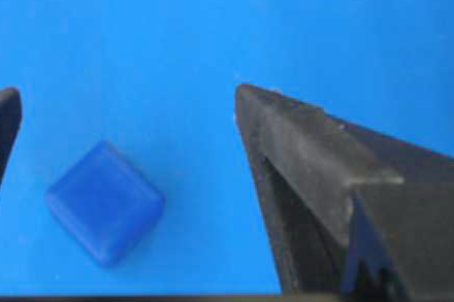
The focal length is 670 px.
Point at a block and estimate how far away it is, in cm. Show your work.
Location: (105, 214)
Edge pixels: (71, 167), (140, 240)
Size in the image = sqrt((140 - 71)**2 + (240 - 167)**2) = 100 px
True size ~ 4.2 cm
Depth = focal length * true size / size in the image = 670 * 4.2 / 100 = 28.1 cm
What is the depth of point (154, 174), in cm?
32.6
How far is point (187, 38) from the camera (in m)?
0.352
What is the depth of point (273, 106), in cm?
13.4
